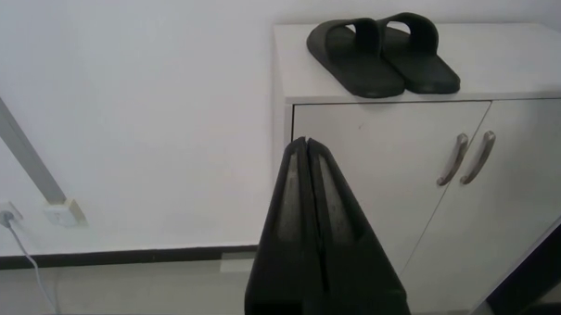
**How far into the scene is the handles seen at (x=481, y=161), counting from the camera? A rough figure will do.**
about 0.41 meters

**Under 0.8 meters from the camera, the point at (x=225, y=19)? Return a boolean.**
true

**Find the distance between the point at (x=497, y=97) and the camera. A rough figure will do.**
about 0.36 meters

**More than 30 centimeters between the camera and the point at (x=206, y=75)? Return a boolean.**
true

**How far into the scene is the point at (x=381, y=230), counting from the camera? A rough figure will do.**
about 0.51 meters

